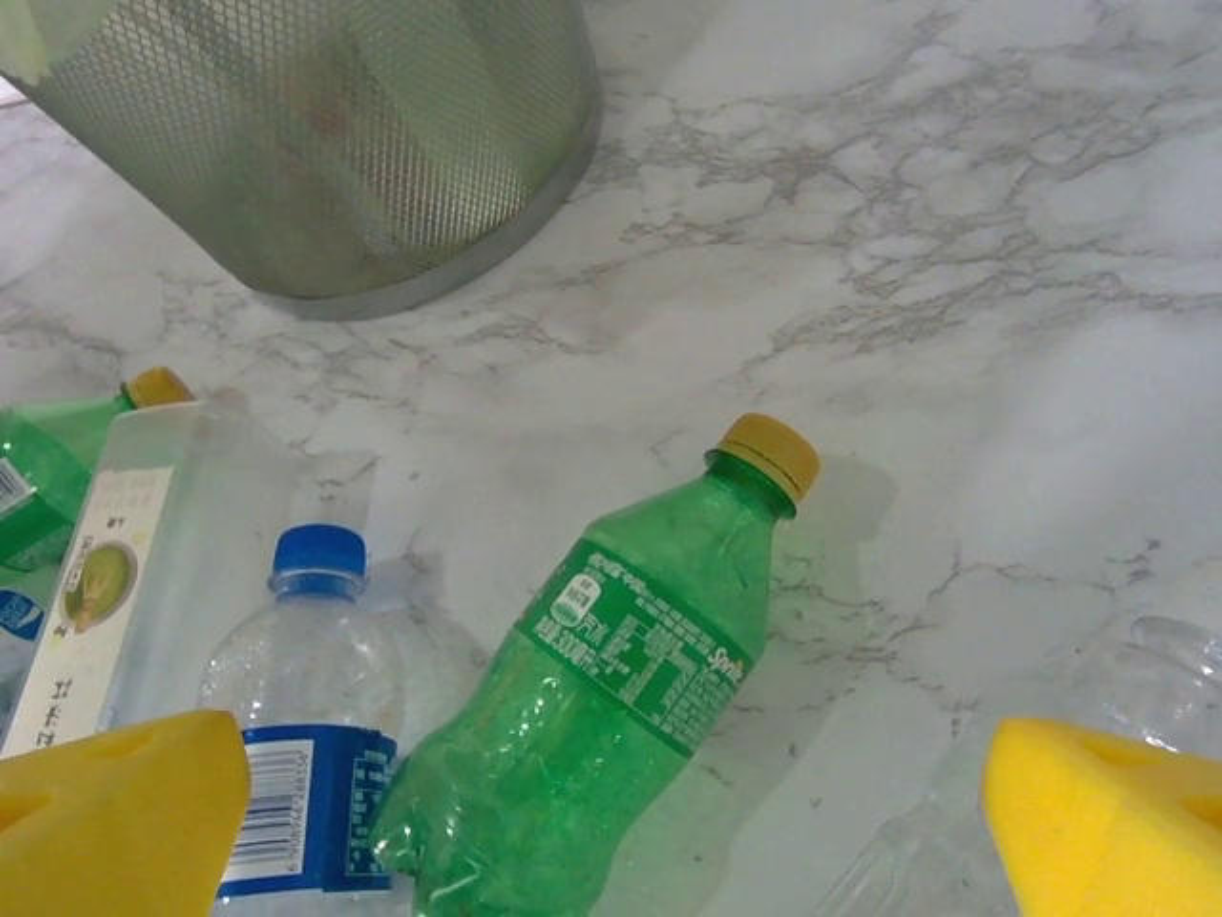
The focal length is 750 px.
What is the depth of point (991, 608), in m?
0.222
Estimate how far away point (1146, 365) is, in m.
0.242
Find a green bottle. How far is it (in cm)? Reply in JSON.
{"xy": [506, 816], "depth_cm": 18.2}
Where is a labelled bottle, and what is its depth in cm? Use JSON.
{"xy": [308, 677], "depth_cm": 21.7}
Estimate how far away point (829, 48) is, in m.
0.345
